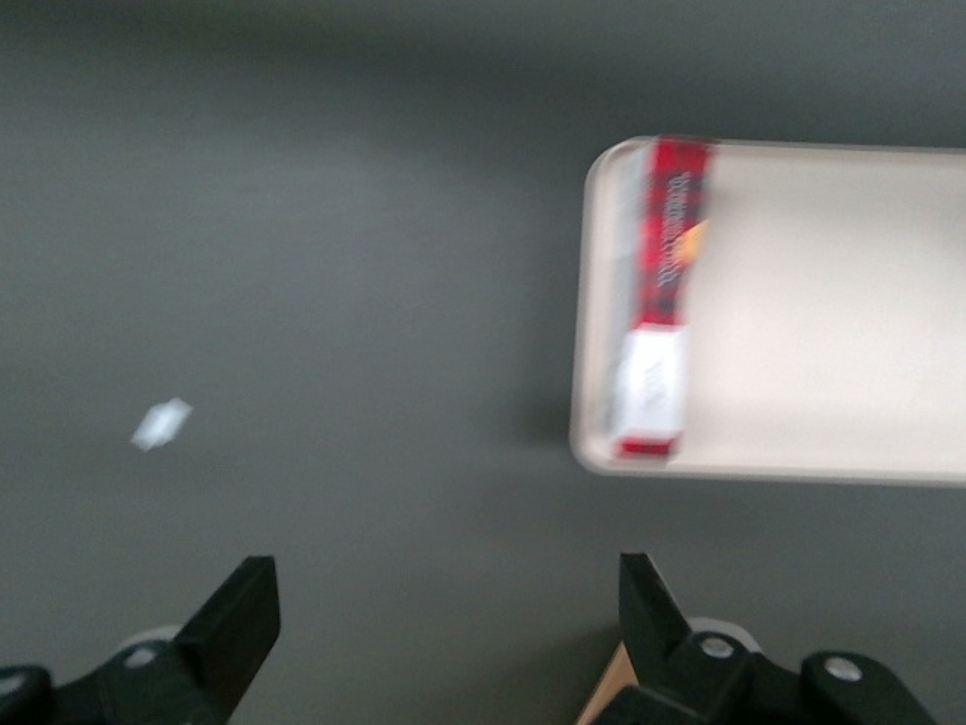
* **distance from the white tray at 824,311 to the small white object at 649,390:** 0.194 m
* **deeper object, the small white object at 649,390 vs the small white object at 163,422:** the small white object at 163,422
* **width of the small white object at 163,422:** 0.032 m
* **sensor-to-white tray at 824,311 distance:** 0.477 m
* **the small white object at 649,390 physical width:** 0.045 m
